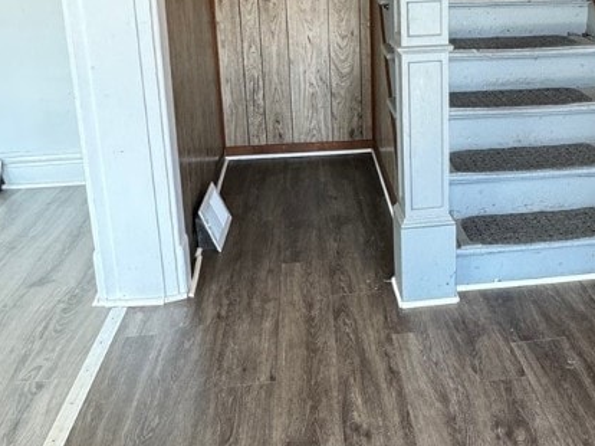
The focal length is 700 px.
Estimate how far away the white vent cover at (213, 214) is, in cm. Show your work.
Edge pixels: (218, 189), (199, 247)
Real size ≈ 25.5 cm
Size in pixels = √((218 − 199)² + (247 − 189)²) = 61 px
Depth = focal length × real size ÷ size in pixels = 700 × 25.5 ÷ 61 = 292.6 cm
